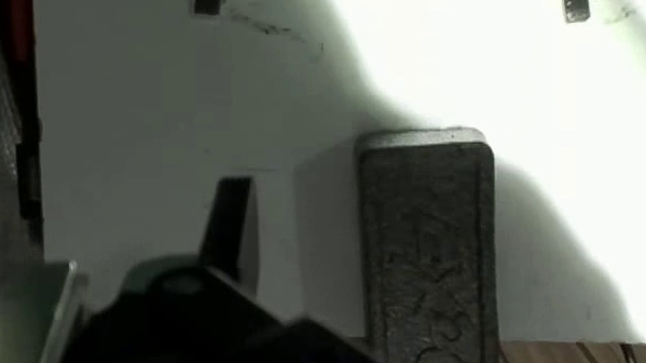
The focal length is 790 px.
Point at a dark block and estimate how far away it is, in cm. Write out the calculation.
Location: (427, 255)
Endpoints: (362, 258), (494, 252)
Size in pixels = √((494 - 362)² + (258 - 252)²) = 132 px
Real size ≈ 5.0 cm
Depth = focal length · real size / size in pixels = 790 · 5.0 / 132 = 29.9 cm
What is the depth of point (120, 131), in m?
0.32
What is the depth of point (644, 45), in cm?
30.9
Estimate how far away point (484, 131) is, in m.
0.32
